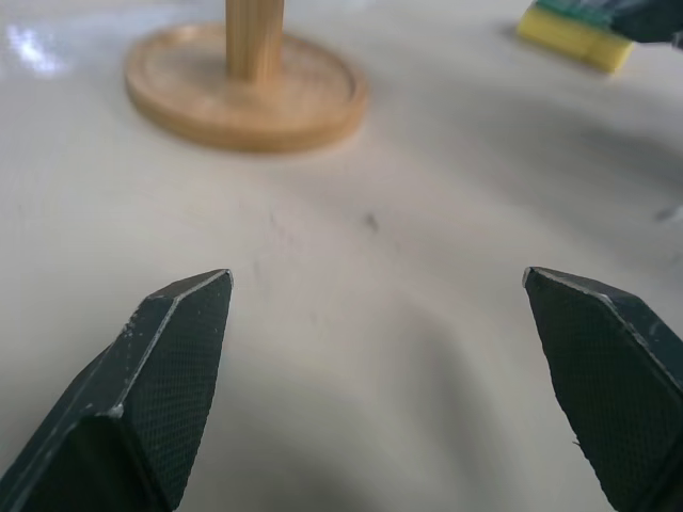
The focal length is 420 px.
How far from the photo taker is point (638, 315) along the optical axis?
67 millimetres

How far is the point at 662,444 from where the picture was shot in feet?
0.198

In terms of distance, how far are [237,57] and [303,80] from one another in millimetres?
36

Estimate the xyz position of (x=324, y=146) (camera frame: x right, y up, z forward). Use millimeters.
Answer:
(-8, 53, 204)

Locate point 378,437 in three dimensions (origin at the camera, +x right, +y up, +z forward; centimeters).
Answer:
(1.0, -4.7, 10.9)

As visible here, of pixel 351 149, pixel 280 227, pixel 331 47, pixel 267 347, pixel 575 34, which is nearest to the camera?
pixel 267 347

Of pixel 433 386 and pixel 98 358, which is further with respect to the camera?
pixel 433 386

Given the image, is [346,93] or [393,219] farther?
[346,93]

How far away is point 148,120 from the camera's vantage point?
19.3cm

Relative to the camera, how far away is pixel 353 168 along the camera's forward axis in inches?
7.86

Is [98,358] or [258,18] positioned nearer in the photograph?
[98,358]

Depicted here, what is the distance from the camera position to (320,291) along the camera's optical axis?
5.56 inches

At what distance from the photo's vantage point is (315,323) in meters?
0.131

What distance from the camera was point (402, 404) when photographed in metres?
0.117

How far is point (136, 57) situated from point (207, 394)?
0.197 metres

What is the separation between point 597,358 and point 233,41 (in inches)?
8.02

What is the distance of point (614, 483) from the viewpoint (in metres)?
0.067

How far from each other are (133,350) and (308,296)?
79 millimetres

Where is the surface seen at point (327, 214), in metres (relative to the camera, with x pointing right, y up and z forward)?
(-0.006, 0.017, 0.171)

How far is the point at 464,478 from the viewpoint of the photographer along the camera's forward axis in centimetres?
10.5

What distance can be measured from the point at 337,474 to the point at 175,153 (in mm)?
145

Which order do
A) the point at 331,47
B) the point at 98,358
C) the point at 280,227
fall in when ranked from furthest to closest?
the point at 331,47, the point at 280,227, the point at 98,358

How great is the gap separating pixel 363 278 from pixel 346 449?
6.0cm
